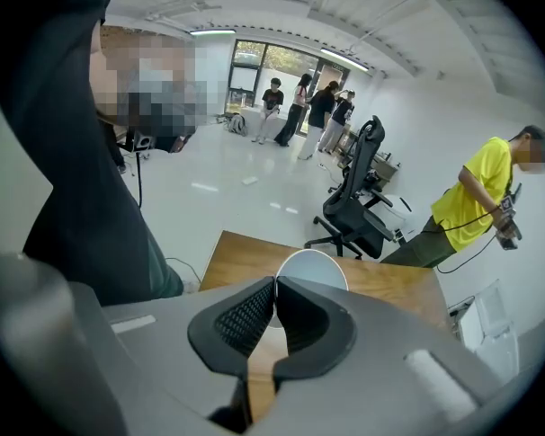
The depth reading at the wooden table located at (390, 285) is 0.32 m.
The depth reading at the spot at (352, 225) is 0.89 m.
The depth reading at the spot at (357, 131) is 3.05 m.
